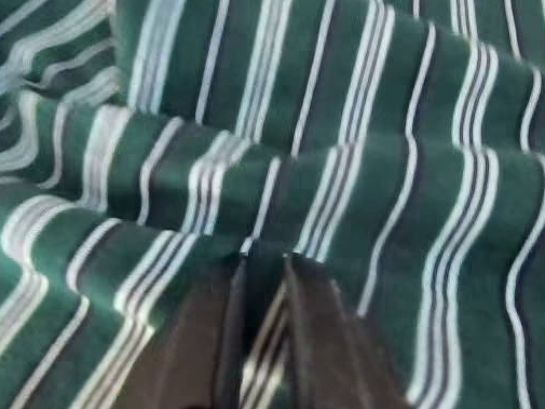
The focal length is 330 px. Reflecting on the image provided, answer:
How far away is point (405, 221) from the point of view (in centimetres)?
9.6

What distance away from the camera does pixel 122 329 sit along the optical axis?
0.087 metres

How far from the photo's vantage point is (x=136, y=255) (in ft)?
0.293

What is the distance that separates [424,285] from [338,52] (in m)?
0.080

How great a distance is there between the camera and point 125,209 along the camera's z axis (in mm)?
99

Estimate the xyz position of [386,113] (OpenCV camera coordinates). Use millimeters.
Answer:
(37, -30, 112)

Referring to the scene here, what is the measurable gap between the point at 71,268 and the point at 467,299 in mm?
110

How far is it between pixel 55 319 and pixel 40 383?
0.017 m

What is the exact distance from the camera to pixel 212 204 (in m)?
0.097

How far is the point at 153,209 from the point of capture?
0.322 feet

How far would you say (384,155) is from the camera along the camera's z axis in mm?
100

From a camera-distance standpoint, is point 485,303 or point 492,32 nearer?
point 485,303

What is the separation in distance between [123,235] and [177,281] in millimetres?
21

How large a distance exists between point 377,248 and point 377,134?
3.7cm

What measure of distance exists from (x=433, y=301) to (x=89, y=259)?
9.6 cm

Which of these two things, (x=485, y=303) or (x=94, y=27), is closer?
(x=485, y=303)

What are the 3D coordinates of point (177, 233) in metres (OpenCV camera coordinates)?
(-0.028, 0.009, 0.095)

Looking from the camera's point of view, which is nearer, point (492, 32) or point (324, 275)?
point (324, 275)

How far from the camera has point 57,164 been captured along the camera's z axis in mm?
102

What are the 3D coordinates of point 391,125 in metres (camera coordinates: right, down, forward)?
(0.038, -0.025, 0.111)

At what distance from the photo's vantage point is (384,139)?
10.4 cm
